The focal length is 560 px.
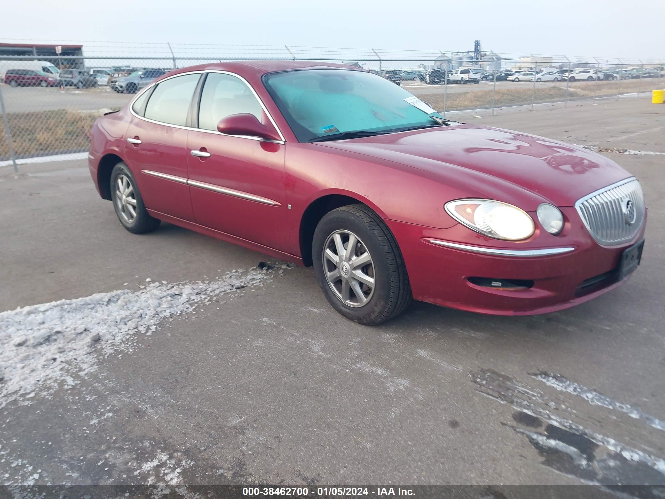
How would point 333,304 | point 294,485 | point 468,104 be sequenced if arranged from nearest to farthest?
point 294,485 → point 333,304 → point 468,104

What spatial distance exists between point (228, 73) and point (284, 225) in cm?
137

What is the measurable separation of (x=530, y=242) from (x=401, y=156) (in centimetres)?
92

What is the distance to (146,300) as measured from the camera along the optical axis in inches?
154

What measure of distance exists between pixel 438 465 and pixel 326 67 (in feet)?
10.9

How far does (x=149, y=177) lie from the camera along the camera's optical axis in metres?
4.95

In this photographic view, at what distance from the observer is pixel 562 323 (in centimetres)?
344

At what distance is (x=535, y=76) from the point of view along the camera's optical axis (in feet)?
73.4

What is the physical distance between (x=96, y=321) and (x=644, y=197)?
19.6ft

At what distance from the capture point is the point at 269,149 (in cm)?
379

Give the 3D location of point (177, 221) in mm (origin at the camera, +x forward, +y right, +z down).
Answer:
(4902, -1347, -241)

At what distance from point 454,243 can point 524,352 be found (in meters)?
0.76

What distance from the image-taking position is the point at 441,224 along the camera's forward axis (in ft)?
9.65

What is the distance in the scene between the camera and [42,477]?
2.23 meters

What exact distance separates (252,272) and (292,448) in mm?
2240

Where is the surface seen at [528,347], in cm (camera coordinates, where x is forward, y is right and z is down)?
(316, 110, 55)

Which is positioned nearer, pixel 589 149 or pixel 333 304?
pixel 333 304

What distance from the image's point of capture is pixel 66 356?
125 inches

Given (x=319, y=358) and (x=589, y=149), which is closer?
(x=319, y=358)

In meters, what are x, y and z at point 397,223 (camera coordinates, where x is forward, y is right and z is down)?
(3.10, 0.36, -0.14)

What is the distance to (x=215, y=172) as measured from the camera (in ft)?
13.8

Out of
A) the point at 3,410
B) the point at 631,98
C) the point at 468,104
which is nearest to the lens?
the point at 3,410
